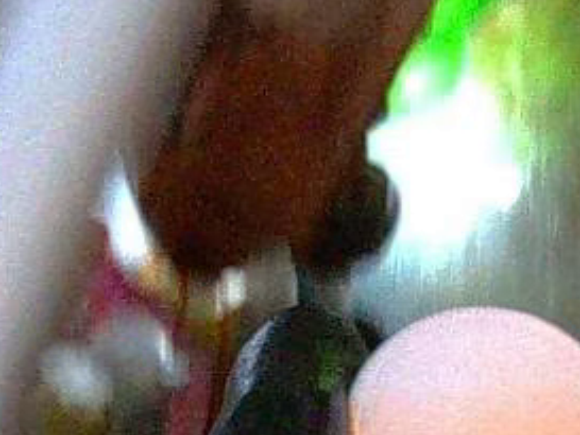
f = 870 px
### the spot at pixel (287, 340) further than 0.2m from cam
No

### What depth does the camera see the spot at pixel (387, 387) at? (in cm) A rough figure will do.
8cm

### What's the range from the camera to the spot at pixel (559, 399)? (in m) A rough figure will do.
0.08m

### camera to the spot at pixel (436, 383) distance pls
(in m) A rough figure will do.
0.08m

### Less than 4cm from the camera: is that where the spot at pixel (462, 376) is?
No

